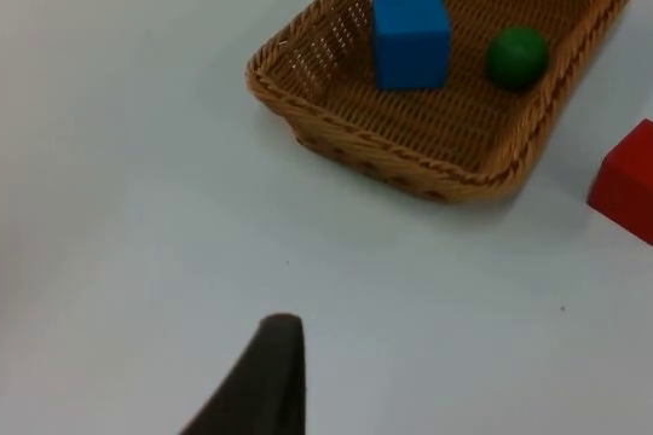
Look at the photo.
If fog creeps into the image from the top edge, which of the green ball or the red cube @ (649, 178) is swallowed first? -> the green ball
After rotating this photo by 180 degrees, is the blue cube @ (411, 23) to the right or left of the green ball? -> right
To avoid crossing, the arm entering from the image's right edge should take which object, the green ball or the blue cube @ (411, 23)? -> the green ball
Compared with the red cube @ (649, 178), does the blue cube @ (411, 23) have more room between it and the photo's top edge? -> no
